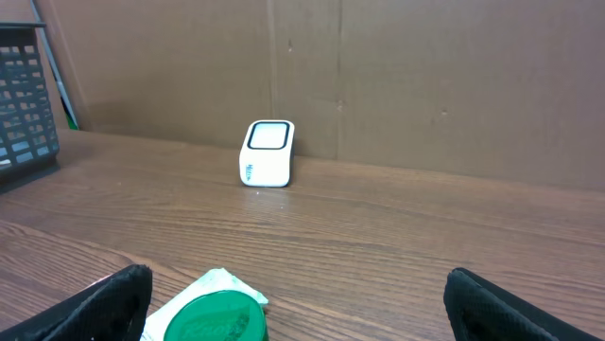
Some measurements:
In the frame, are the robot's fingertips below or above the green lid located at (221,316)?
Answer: above
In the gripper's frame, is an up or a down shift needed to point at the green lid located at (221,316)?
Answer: down
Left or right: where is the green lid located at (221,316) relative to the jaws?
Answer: left
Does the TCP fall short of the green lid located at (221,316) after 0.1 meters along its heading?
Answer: no
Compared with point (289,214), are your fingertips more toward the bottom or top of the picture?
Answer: bottom
